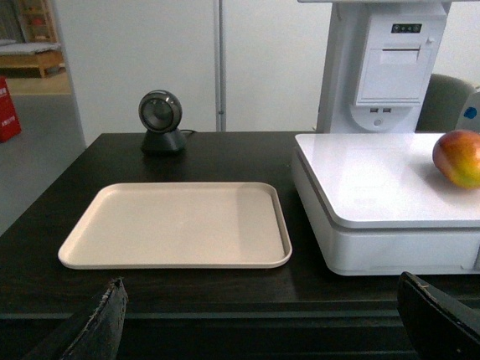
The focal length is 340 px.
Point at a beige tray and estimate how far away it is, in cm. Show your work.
Pixel: (142, 225)
Edge pixels: (75, 226), (284, 224)
Size in pixels = sqrt((284 - 75)^2 + (226 - 224)^2) = 209 px
Real size: about 30.4 cm
Distance from the camera = focal length * real size / size in pixels = 340 * 30.4 / 209 = 49.5 cm
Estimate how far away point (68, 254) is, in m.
0.45
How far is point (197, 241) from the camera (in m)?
0.47
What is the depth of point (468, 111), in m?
0.67
